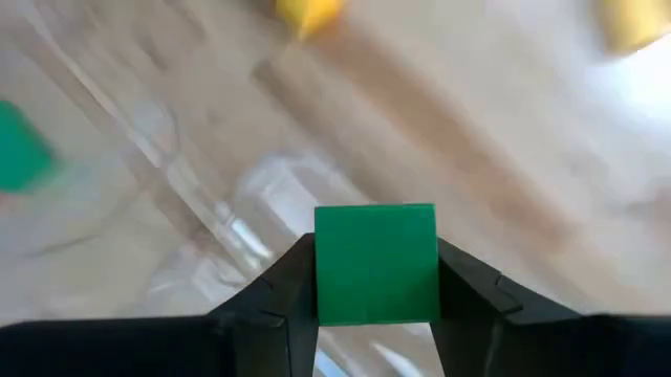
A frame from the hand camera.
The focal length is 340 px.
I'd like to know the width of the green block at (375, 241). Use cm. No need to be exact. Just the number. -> 3
